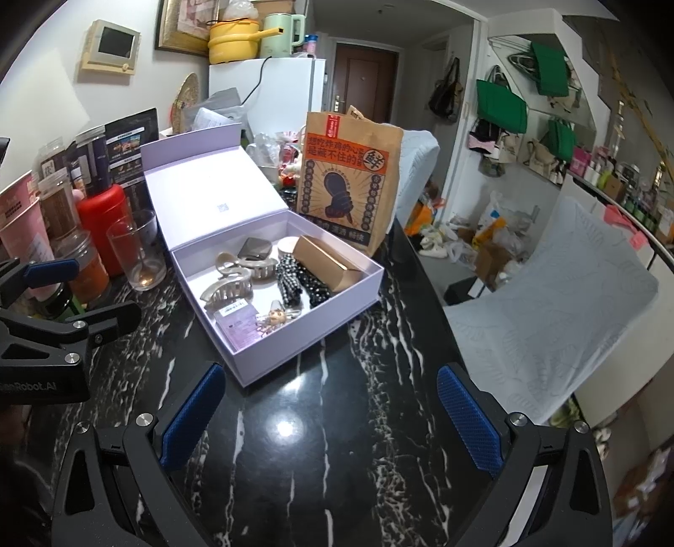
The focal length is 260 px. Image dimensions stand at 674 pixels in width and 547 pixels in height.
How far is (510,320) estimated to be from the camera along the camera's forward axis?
650mm

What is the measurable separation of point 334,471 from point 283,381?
11.2cm

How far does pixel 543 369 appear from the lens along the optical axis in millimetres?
509

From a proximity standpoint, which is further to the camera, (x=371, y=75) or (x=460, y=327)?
(x=371, y=75)

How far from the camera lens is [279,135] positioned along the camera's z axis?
0.849m

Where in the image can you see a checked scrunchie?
(301,282)

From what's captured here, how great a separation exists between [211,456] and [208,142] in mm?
542

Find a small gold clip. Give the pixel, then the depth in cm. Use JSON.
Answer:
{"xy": [276, 320], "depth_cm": 27.3}

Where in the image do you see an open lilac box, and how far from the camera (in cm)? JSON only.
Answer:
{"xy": [270, 366], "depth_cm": 26.9}

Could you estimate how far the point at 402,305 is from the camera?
14.66 inches

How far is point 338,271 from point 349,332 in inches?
3.20

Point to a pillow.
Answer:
(560, 295)

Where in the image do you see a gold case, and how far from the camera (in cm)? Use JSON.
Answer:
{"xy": [327, 261], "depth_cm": 35.1}

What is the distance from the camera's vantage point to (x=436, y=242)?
1.898 meters

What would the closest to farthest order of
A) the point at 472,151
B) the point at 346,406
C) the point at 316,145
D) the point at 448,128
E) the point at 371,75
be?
the point at 346,406 < the point at 316,145 < the point at 472,151 < the point at 448,128 < the point at 371,75

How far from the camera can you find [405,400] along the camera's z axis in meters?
0.259

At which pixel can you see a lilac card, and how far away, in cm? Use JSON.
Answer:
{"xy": [236, 322], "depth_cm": 29.6}

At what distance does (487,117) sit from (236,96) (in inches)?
65.77

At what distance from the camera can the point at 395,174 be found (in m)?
0.374

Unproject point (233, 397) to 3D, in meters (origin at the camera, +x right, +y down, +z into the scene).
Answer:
(-0.105, 0.117, 0.244)

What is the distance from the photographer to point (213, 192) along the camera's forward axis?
40.5 centimetres

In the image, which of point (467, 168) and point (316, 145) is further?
point (467, 168)

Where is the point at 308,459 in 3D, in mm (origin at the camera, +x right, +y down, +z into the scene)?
(-22, 161, 204)
